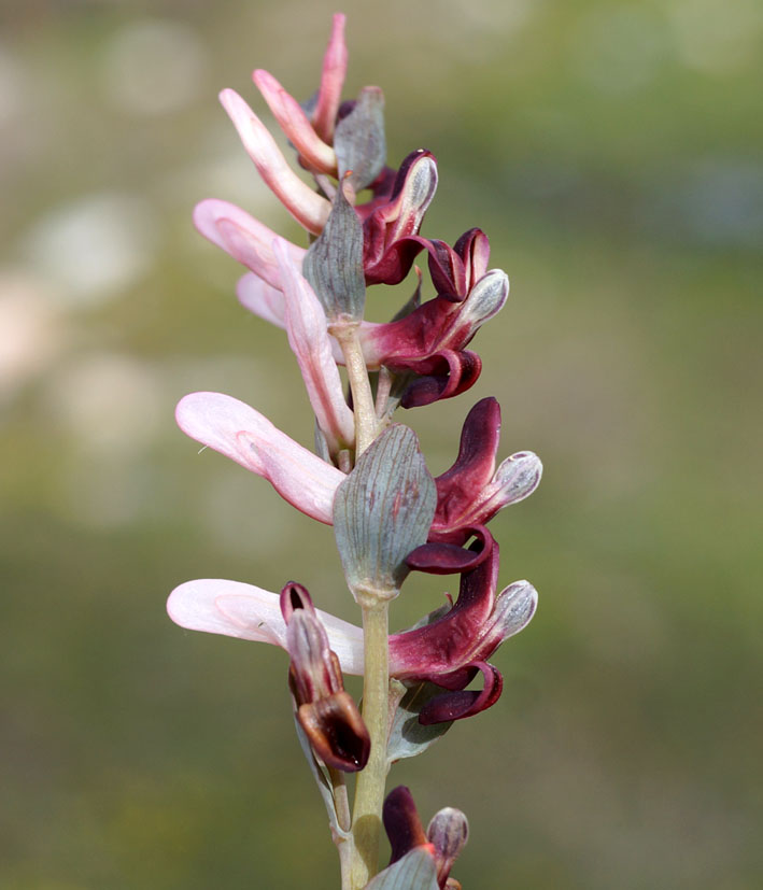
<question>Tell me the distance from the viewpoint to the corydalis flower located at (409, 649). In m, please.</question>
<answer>0.097 m</answer>
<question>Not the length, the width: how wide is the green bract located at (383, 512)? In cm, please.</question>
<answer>0.6 cm</answer>
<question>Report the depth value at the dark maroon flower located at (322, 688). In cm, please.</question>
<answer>8.7 cm</answer>
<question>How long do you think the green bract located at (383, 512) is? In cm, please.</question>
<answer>1.0 cm</answer>
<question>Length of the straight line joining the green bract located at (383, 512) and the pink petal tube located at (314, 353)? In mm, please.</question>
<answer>11 mm</answer>
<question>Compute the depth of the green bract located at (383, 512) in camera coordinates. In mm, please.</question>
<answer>91 mm</answer>
